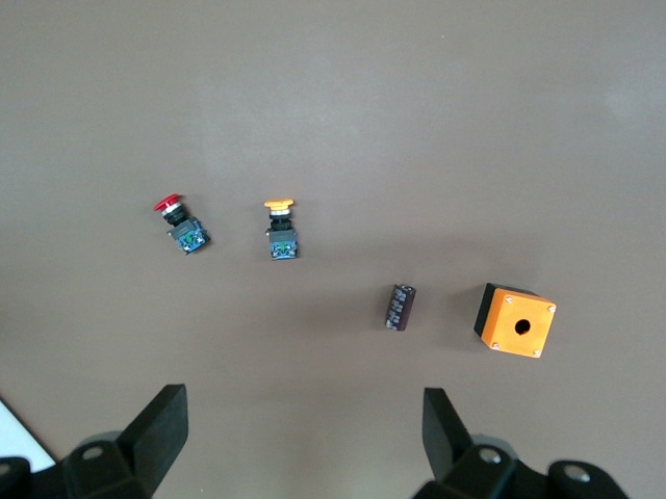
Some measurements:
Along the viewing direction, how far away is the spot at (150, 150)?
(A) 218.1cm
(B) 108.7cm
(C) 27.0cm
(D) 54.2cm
D
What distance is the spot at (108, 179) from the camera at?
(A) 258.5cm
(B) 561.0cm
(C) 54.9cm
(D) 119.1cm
C
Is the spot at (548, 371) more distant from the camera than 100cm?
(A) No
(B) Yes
A
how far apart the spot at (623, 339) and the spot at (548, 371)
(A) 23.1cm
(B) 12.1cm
B
